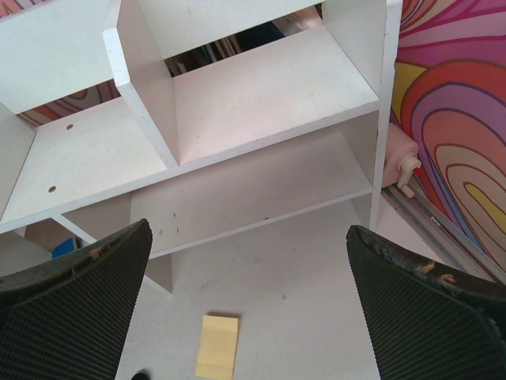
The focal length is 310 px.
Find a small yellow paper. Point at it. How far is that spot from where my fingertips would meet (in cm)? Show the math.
Where the fingertips would meet: at (248, 229), depth ≈ 14.9 cm
Small yellow paper: at (218, 340), depth ≈ 42.3 cm
Forward = object depth - fingertip depth = 42.3 - 14.9 = 27.4 cm
Right of the fingertips ≈ -4.4 cm
Down from the fingertips ≈ 18.1 cm
Distance = √(forward² + right² + down²) = √(27.4² + (-4.4)² + 18.1²) = 33.1 cm
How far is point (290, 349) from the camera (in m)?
0.399
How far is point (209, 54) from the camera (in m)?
0.465
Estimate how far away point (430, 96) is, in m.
0.386
